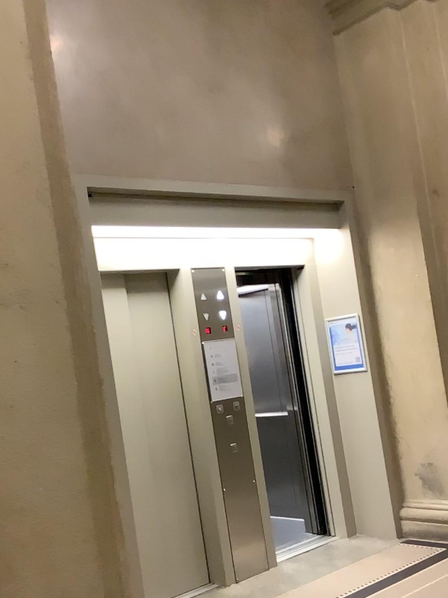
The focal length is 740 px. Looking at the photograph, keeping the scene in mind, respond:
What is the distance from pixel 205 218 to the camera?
4.94 m

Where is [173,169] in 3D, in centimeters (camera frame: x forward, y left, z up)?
(474, 32, 82)

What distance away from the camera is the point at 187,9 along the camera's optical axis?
5.06 meters

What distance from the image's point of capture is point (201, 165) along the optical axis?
4.90 metres

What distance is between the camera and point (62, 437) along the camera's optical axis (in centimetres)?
295

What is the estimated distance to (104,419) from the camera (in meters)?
3.38

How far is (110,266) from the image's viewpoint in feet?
15.0

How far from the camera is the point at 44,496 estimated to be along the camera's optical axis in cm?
285

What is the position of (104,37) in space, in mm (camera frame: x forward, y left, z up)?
(4518, 726, 1572)

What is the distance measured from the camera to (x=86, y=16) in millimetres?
4445

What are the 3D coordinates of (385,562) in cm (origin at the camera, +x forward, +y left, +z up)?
(496, -109, -178)

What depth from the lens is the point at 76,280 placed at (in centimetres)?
327
